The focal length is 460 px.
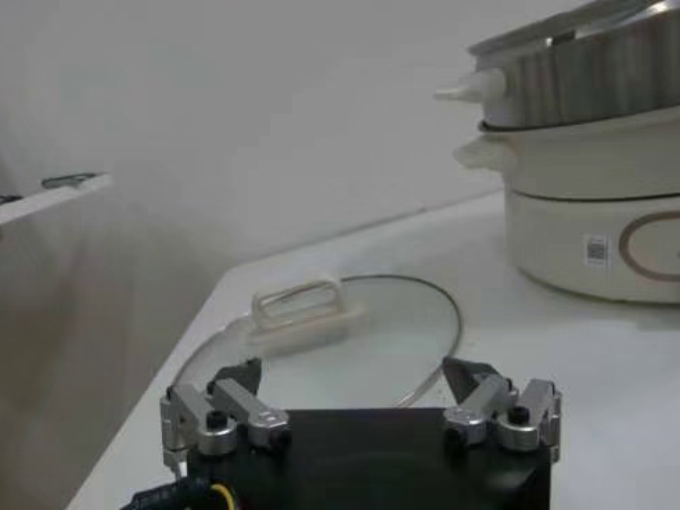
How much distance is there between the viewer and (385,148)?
0.736 metres

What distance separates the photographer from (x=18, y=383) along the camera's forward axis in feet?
2.986

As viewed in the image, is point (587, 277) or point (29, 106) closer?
point (587, 277)

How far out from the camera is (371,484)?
13.3 centimetres

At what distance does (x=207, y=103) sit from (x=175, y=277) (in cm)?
31.3

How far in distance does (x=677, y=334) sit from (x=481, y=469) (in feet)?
0.829

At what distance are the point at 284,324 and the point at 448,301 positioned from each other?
16.1 cm

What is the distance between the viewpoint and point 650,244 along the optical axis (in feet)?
1.042

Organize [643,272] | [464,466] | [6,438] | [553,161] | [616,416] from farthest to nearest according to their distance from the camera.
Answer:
[6,438]
[553,161]
[643,272]
[616,416]
[464,466]

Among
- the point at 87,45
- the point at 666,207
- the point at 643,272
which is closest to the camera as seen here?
the point at 666,207

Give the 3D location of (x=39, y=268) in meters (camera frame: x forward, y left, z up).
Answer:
(0.828, 0.561, -0.024)

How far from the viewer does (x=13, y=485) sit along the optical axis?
99.8 centimetres

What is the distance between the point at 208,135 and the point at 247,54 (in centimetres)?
14.0

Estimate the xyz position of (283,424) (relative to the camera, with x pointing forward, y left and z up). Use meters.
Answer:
(0.155, 0.020, -0.058)

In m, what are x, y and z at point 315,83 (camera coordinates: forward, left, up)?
(0.709, 0.039, 0.266)

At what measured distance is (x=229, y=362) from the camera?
0.462m

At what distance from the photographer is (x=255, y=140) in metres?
0.739

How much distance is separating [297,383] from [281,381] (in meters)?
0.017

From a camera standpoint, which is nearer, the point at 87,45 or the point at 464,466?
the point at 464,466

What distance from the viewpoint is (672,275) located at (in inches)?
12.40

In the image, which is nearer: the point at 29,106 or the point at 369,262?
the point at 369,262

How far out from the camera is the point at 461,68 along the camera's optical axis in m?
0.694

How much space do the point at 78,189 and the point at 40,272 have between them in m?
0.368
